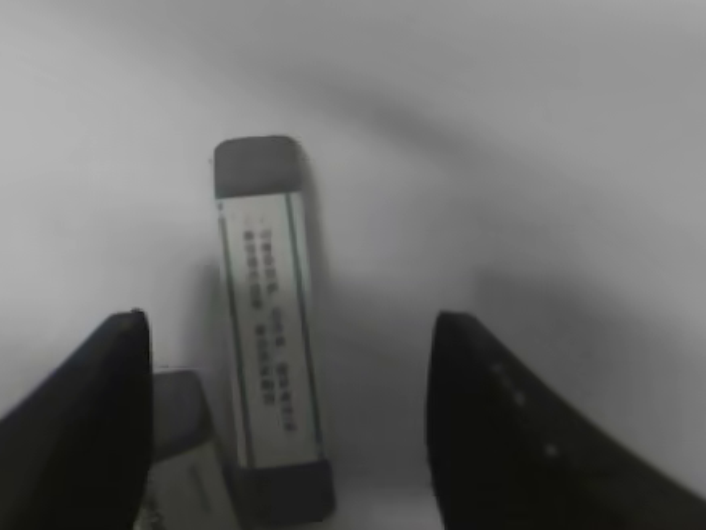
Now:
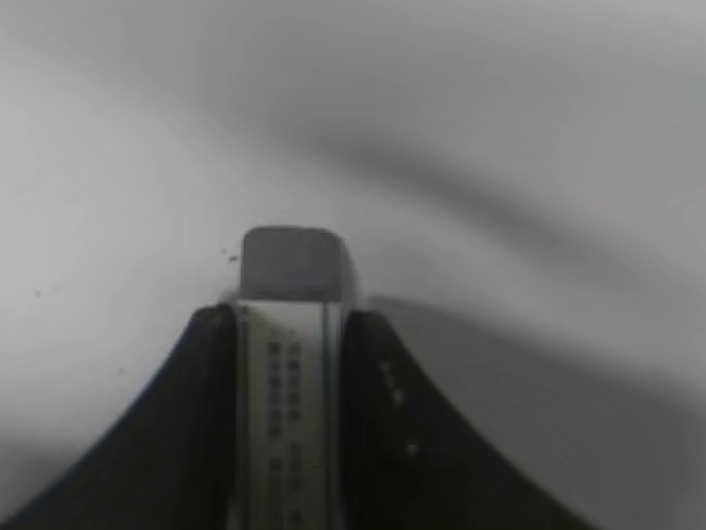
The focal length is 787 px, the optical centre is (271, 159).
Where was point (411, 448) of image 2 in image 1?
on the gripper
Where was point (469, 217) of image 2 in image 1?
[416, 128]
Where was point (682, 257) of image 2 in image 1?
[594, 159]
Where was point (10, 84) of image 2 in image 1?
[20, 17]
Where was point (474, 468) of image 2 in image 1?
on the gripper
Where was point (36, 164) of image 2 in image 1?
[45, 87]
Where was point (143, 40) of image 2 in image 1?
out of view
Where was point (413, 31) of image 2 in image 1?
out of view
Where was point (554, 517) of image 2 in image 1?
on the gripper
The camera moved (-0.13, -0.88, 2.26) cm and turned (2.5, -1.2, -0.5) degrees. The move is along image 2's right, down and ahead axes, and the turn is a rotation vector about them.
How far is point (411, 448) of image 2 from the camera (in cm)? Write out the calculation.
Same point in image 1: it moves with the camera, so can't triangulate
Estimated depth: about 8.0 cm
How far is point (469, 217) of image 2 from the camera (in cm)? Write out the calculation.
Same point in image 1: (416, 128)
Lens distortion: small
With the camera's turn undone = (416, 128) rotated by (-2.5, 1.2, 0.5) degrees = (433, 164)
Disparity in y = 164 - 217 = -53 px
Pixels from centre = 164 - 159 = 5 px
Depth = (focal length * move down - pixels from centre * move ahead) / disparity = (787 * (-0.88) - 5 * 2.26) / (-53) = (-692.56 - 11.3) / (-53) = -703.86 / (-53) = 13.3 cm
